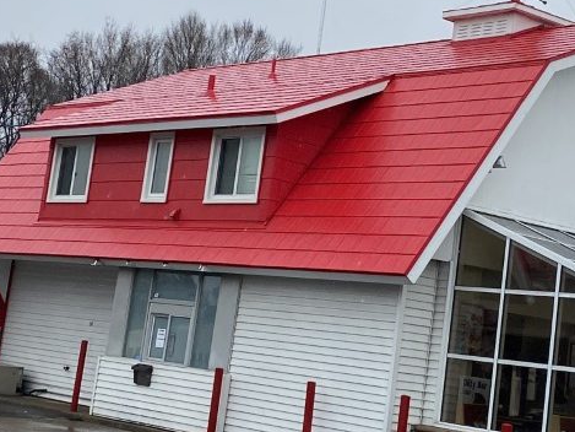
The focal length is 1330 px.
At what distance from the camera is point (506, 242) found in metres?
19.1

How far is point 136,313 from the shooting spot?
23404 mm

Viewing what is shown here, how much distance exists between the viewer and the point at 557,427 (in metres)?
17.5

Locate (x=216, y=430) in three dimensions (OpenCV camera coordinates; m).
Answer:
(-1.11, 3.33, 21.04)

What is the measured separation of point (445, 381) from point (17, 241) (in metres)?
10.4

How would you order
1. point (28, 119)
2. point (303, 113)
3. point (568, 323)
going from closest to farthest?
point (568, 323) < point (303, 113) < point (28, 119)

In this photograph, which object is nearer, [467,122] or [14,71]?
[467,122]

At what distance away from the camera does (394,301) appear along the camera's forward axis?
1917cm

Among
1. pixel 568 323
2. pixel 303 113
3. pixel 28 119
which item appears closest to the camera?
pixel 568 323

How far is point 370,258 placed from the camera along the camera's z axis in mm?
18757

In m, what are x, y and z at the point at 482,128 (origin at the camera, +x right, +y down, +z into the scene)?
(2.90, -1.30, 19.67)

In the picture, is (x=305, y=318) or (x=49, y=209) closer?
(x=305, y=318)

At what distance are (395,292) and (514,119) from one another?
3.11m

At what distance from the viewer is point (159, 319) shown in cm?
2297

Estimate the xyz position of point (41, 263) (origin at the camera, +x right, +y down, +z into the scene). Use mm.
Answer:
(-5004, 951, 27296)

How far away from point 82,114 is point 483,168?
34.3 feet

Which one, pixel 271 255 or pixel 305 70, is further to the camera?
pixel 305 70

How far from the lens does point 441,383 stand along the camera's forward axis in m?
19.3

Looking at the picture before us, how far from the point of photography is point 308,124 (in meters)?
22.1

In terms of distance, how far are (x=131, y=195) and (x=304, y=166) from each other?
13.2 ft

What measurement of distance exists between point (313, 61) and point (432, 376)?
10.4 meters

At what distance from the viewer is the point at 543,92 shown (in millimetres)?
20741

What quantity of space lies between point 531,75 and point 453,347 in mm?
4239
